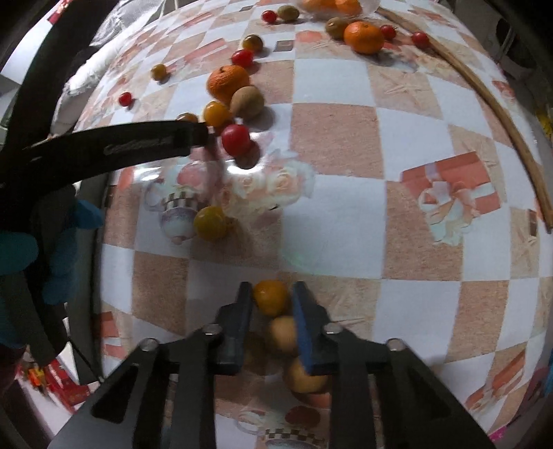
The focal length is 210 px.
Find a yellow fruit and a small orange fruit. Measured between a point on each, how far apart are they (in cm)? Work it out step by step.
Yellow fruit: at (271, 296), depth ≈ 11.5 cm
Small orange fruit: at (216, 113), depth ≈ 14.2 cm
Difference in the image plane ≈ 13.7 cm
Depth difference = 14.2 − 11.5 = 2.7 cm
Straight-line distance = √(difference in the image plane² + depth difference²) = √(13.7² + 2.7²) = 14.0 cm
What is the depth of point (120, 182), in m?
0.180
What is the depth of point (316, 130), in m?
0.137
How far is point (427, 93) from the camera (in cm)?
11.8
